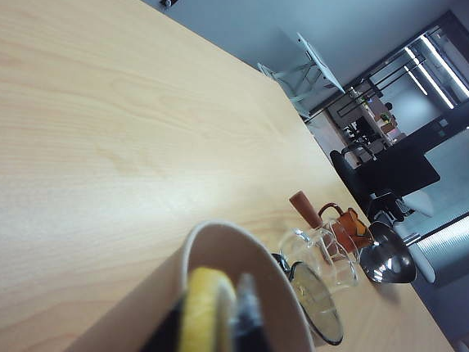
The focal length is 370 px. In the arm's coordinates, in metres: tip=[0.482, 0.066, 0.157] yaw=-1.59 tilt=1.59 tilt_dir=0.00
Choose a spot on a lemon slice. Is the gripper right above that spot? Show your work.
Lemon slice: at (208, 310)
Spot straight below the gripper: (214, 305)
Offset right in the picture ≈ -0.004 m
Offset up in the picture ≈ -0.005 m
Picture right, in the arm's axes = (cos(yaw), sin(yaw)) = (cos(-1.59), sin(-1.59)) = (-0.019, -1.000)
Picture up, in the arm's axes = (-sin(yaw), cos(yaw)) = (1.000, -0.019)
Move = offset right × picture right + offset up × picture up = -0.004 × (-0.019, -1.000) + (-0.005) × (1.000, -0.019) = (-0.005, 0.004) m
New position = tip + move = (0.482, 0.066) + (-0.005, 0.004) = (0.477, 0.070) m
Length of the move = √((-0.005)² + 0.004²) = 0.006 m
Lined up (within 0.02 m)? 0.006 < 0.02, so yes
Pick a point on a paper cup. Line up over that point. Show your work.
Paper cup: at (217, 245)
Spot straight below the gripper: (214, 305)
Offset right in the picture ≈ 0.014 m
Offset up in the picture ≈ 0.052 m
Picture right, in the arm's axes = (cos(yaw), sin(yaw)) = (cos(-1.59), sin(-1.59)) = (-0.019, -1.000)
Picture up, in the arm's axes = (-sin(yaw), cos(yaw)) = (1.000, -0.019)
Move = offset right × picture right + offset up × picture up = 0.014 × (-0.019, -1.000) + 0.052 × (1.000, -0.019) = (0.052, -0.015) m
New position = tip + move = (0.482, 0.066) + (0.052, -0.015) = (0.534, 0.051) m
Length of the move = √(0.052² + (-0.015)²) = 0.054 m
Lined up already (within 0.02 m)? 0.054 ≥ 0.02, so no
